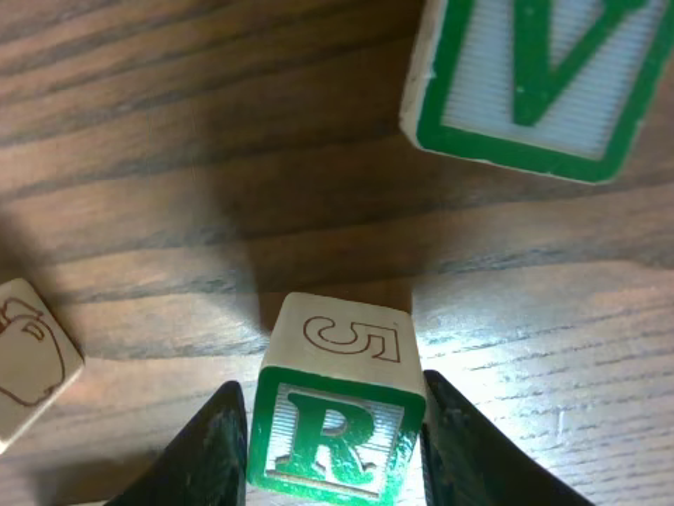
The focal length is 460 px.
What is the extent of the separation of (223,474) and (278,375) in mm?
18

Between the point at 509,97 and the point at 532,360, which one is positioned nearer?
the point at 509,97

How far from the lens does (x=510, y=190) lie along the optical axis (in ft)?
0.316

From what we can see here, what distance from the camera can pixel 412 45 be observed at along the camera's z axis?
0.289 feet

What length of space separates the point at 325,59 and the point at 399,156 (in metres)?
0.024

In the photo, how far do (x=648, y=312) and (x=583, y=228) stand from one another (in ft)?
0.086

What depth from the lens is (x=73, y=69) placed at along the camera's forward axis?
93mm

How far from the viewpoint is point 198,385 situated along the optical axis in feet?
0.391

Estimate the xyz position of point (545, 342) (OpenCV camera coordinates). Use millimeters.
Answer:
(49, 21, 108)

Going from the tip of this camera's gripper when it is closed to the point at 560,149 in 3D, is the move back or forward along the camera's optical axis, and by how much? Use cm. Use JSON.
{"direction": "back", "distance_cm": 3.1}

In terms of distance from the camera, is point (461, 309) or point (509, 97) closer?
point (509, 97)

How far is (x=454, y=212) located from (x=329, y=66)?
0.131ft

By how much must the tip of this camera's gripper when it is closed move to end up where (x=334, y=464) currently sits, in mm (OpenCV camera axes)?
(3, 5, -10)

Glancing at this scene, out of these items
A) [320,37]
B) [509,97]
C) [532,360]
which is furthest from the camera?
[532,360]

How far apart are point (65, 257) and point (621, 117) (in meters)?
0.116

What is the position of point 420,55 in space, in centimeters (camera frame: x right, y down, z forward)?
(1.3, -3.0, 7.0)

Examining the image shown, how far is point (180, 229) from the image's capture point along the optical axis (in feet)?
0.342

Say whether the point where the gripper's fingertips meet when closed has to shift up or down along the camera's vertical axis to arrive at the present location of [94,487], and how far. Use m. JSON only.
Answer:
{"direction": "down", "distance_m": 0.037}

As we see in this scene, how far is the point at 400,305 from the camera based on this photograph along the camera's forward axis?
10.7cm

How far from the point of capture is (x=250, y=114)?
0.094 m

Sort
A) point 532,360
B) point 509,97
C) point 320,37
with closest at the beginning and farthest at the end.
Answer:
point 509,97, point 320,37, point 532,360

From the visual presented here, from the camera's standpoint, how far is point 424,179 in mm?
97

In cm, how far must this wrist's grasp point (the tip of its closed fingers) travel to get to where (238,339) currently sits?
3.1

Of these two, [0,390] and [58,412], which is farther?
[58,412]

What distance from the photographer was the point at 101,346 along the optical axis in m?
0.117

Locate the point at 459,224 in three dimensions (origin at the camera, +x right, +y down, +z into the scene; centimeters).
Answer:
(2.6, -0.6, 10.0)
